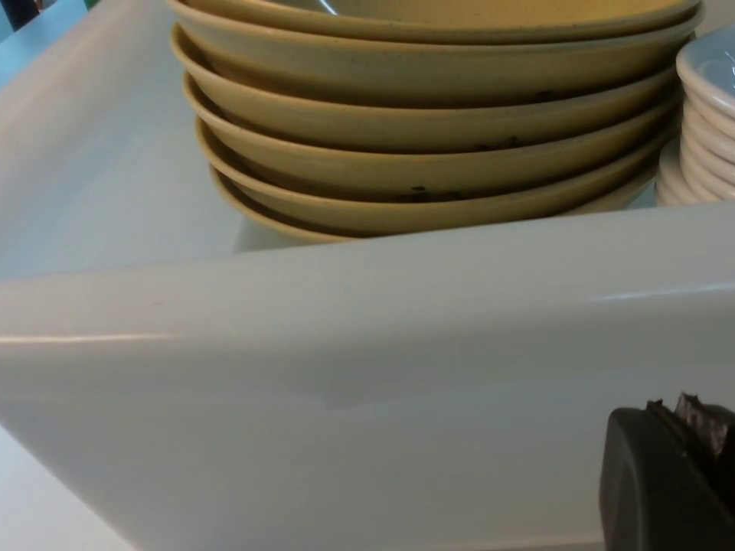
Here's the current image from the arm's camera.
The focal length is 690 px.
Depth check: which is nearer the camera, pixel column 155, row 484 or pixel column 187, row 81?
Answer: Pixel column 155, row 484.
In three-dimensional space, how far apart are pixel column 155, row 484 and pixel column 535, row 68?
Answer: Approximately 0.166 m.
Kindly provide the distance between pixel column 187, row 81 and pixel column 378, row 35.
Answer: Approximately 0.098 m.
Tell me how far into the scene pixel column 135, row 139 sits, measured from the camera.
Answer: Approximately 0.310 m.
